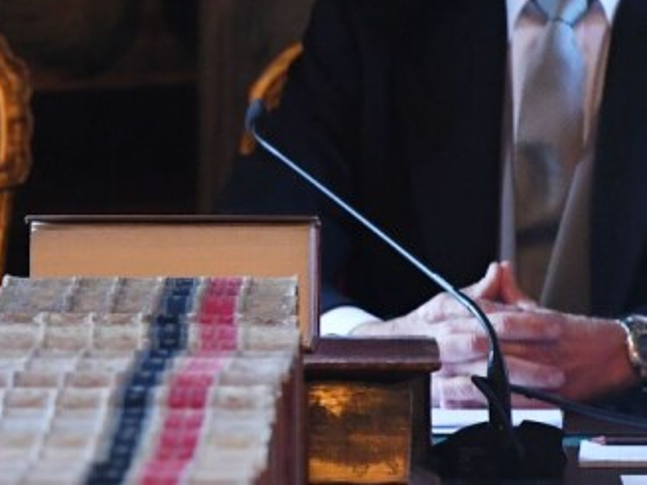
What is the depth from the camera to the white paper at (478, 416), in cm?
496.7
